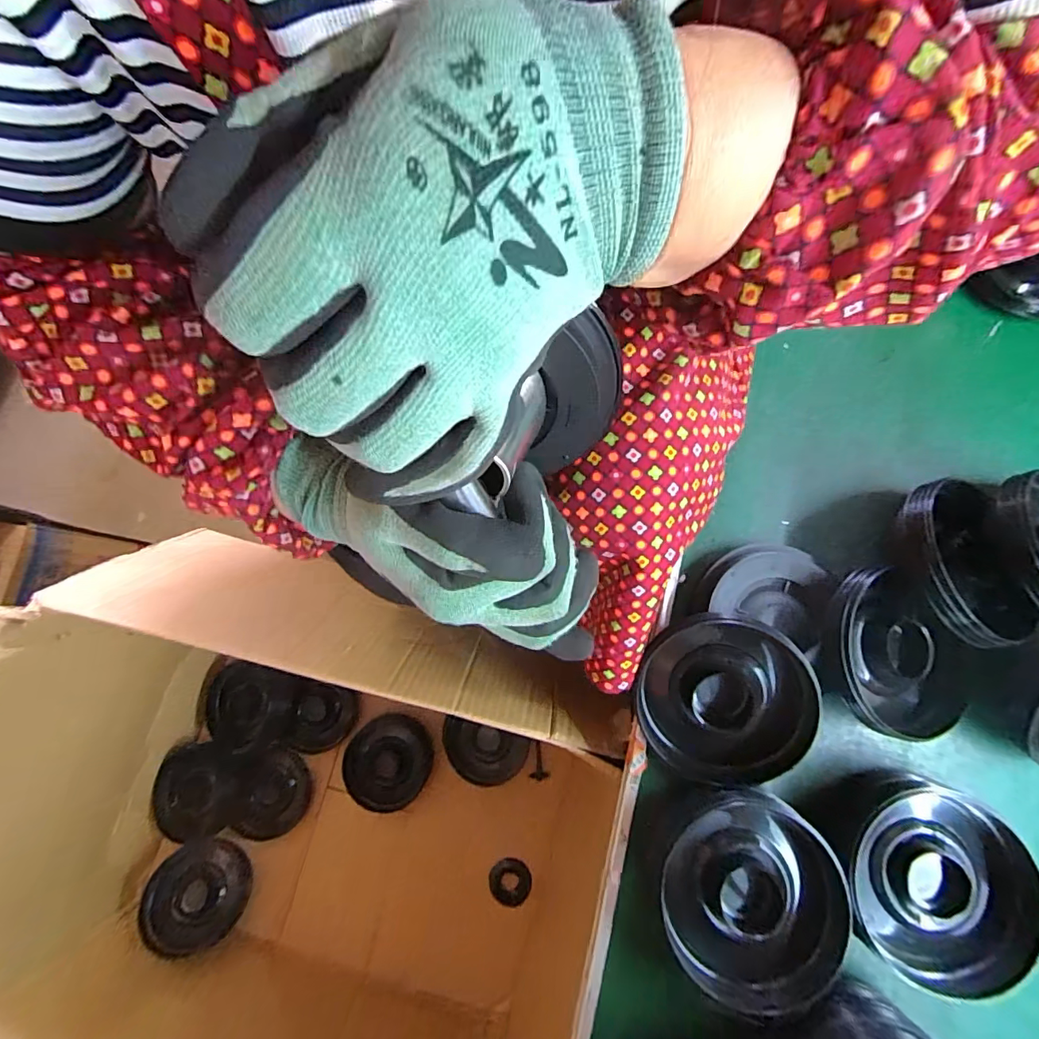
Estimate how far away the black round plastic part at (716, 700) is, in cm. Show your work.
Edges: (634, 700), (821, 700)
True size ≈ 13.8 cm
Apparent size = 821 - 634 = 187 px
Focal length ≈ 490 px
Depth = focal length × true size / apparent size = 490 × 13.8 / 187 = 36.2 cm
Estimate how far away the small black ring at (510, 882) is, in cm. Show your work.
Edges: (510, 857), (510, 908)
True size ≈ 7.6 cm
Apparent size = 908 - 857 = 51 px
Depth = focal length × true size / apparent size = 490 × 7.6 / 51 = 73.0 cm
